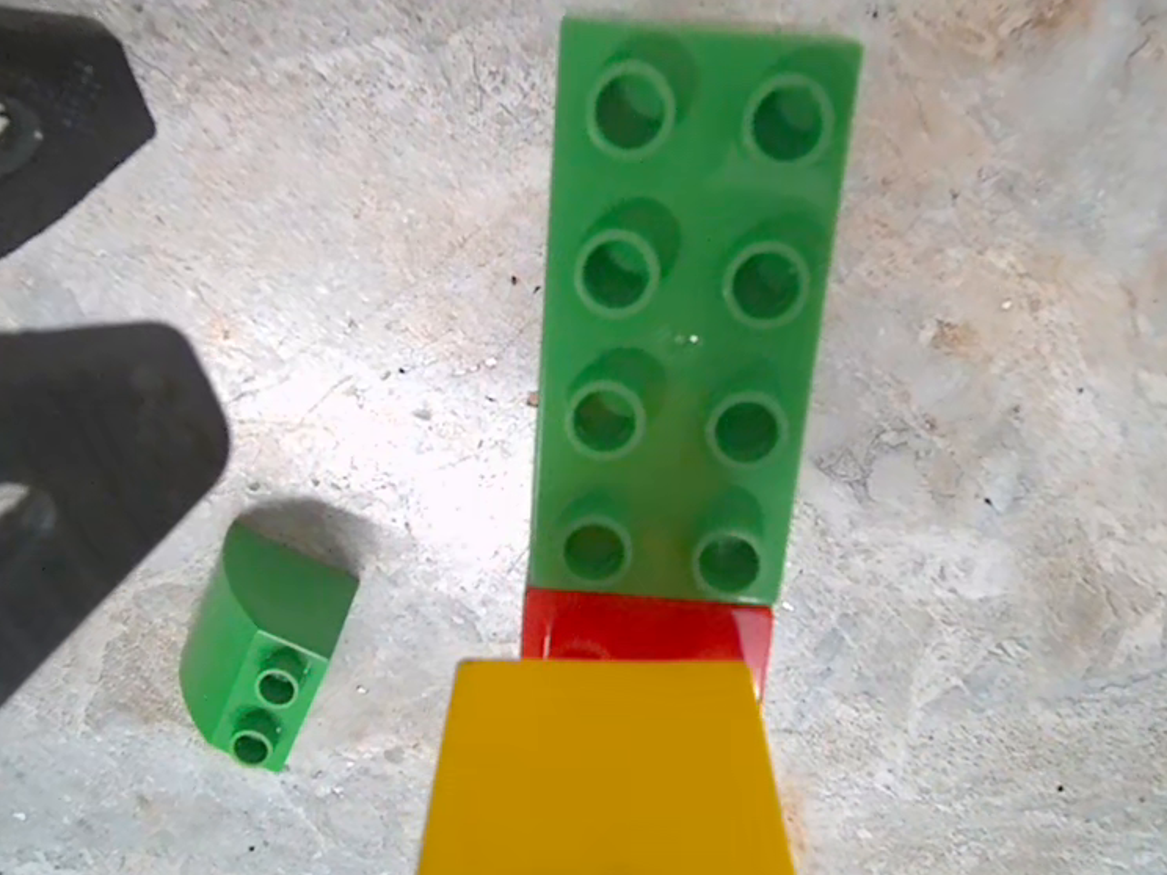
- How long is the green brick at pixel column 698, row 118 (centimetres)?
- 6.1 cm
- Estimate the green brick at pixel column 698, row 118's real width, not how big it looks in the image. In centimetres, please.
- 3.0 cm
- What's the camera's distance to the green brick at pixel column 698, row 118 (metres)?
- 0.108 m
